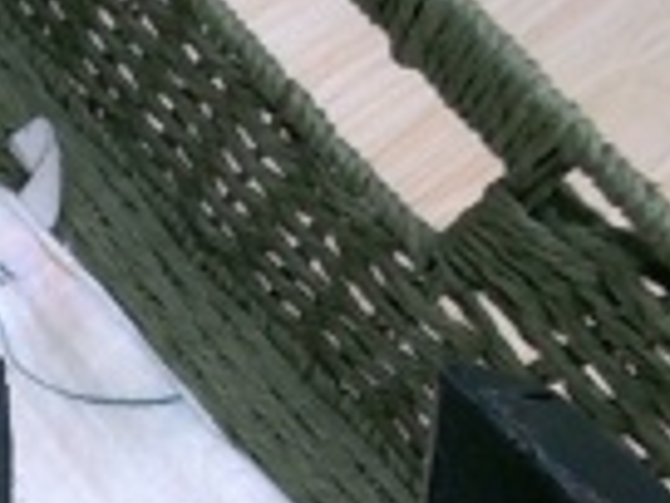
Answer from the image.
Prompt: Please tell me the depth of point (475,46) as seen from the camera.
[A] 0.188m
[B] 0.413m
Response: [A]

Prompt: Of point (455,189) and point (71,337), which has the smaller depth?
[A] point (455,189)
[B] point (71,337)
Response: [B]

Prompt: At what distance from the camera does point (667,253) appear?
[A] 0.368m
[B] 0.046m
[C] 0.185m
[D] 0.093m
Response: [C]

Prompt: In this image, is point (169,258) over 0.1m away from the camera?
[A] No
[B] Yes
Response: [B]

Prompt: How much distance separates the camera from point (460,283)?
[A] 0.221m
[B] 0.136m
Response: [A]

